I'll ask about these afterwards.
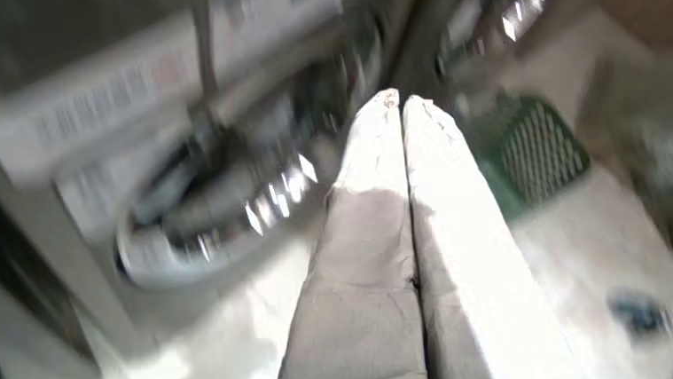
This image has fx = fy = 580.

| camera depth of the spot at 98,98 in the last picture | 50.8 cm |
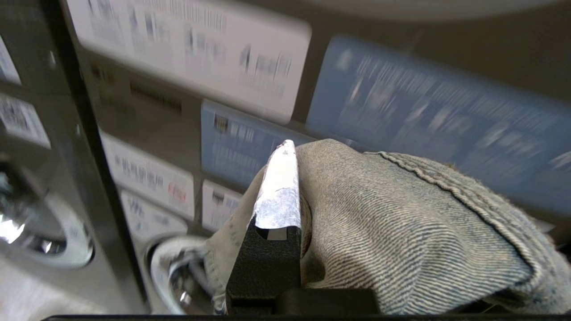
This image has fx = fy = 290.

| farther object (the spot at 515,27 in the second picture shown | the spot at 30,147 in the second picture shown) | the spot at 30,147 in the second picture shown |
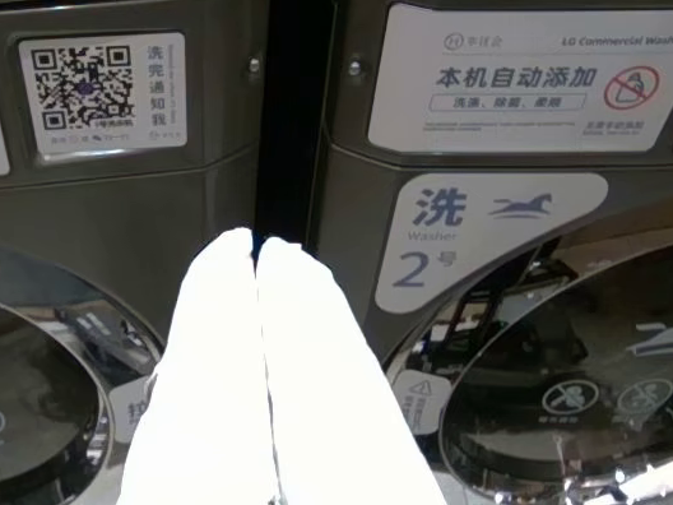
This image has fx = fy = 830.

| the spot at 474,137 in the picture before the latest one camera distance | 25.9 cm |
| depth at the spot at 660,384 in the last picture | 88.2 cm |
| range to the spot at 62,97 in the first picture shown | 47.3 cm |
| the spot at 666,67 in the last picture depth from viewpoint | 57.6 cm |
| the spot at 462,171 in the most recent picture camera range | 61.7 cm |
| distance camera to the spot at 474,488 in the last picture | 93.3 cm |
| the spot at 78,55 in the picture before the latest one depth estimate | 36.2 cm |
